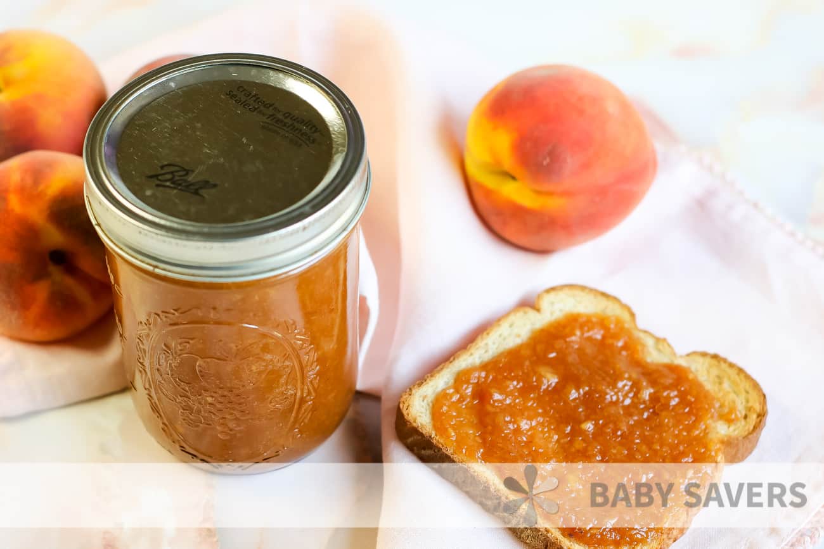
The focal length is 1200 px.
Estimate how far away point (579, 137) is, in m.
0.503
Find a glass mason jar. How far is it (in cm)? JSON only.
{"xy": [232, 252], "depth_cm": 36.5}
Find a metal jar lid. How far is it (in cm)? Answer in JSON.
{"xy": [227, 167], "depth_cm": 38.2}
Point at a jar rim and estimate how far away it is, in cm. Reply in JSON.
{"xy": [241, 236], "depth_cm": 36.3}
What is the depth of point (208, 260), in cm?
36.7
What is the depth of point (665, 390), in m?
0.481
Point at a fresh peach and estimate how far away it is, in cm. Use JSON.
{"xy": [556, 157], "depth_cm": 50.1}
